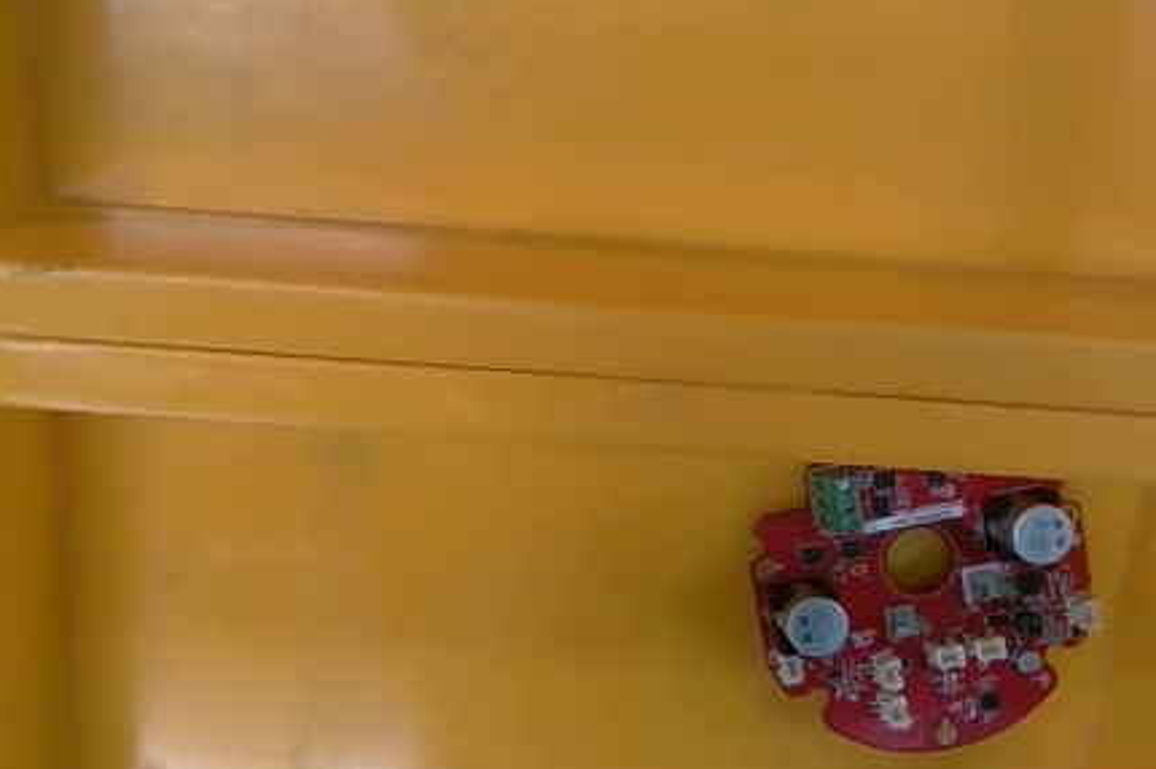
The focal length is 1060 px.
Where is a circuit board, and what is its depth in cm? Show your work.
Position in the image: (918, 600)
Edges: (757, 602), (1095, 624)
Span in pixels = √((1095 − 757)² + (624 − 602)²) = 339 px
True span ≈ 9.1 cm
Depth = focal length × true span ÷ span in pixels = 1060 × 9.1 ÷ 339 = 28.5 cm
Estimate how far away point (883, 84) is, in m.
0.265
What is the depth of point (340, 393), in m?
0.217
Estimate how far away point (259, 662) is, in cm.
30.1
